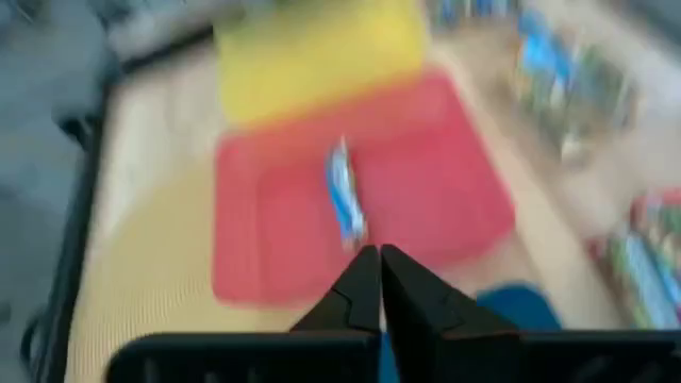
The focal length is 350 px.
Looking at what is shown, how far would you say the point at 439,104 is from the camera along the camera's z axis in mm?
369

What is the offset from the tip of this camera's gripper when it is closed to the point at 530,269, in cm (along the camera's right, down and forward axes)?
(15.3, 4.6, 18.9)

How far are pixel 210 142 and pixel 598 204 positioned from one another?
475 mm

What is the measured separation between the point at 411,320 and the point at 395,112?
33.1cm

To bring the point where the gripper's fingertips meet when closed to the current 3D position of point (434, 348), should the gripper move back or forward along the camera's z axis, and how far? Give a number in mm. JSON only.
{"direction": "back", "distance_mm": 52}

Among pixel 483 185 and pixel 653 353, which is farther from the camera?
pixel 483 185

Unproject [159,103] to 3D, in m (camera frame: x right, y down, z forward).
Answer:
(-0.317, -0.158, 0.590)

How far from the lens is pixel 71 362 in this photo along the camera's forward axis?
0.373 m

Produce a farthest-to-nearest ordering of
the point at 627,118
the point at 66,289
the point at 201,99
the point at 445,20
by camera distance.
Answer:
the point at 201,99 → the point at 445,20 → the point at 66,289 → the point at 627,118

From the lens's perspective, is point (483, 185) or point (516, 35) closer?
point (483, 185)

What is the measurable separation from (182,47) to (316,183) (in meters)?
0.447

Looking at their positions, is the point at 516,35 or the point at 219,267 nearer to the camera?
the point at 219,267

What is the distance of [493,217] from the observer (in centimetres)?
30.5

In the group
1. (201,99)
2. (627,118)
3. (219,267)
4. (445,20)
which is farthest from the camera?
(201,99)

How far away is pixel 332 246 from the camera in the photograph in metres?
0.360

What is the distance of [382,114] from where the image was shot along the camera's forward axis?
0.378m

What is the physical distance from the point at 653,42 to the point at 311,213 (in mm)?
431

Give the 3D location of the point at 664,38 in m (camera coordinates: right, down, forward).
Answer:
(0.360, -0.175, 0.383)

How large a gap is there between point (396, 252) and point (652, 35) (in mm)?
489

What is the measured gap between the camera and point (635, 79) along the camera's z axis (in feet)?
1.202

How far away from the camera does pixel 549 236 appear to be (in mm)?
308

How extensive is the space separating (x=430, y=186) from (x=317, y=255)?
0.139 m

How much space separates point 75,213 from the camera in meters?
0.487

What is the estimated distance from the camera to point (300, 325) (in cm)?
6.1

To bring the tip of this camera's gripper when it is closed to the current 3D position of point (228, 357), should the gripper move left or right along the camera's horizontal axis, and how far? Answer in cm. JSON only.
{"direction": "left", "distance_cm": 2.2}

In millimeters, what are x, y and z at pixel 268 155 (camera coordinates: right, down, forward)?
(-87, -46, 402)

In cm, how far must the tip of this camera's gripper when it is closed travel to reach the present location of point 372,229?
24.9
